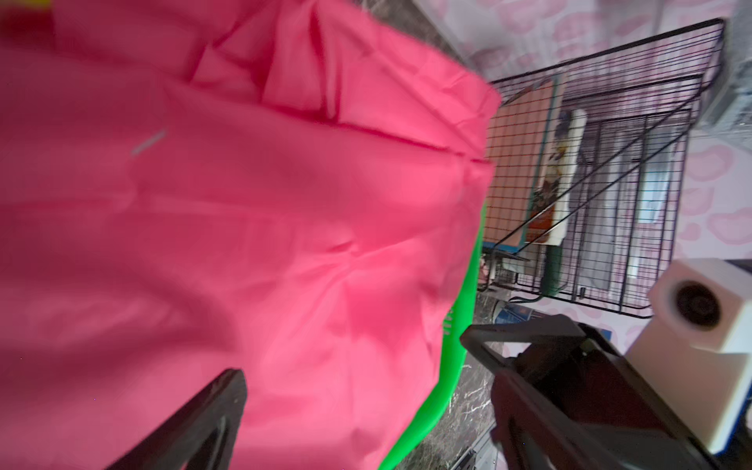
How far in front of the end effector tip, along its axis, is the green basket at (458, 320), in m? ~0.137 meters
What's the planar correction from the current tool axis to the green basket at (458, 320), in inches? right 3.5 inches / down 4.1 inches
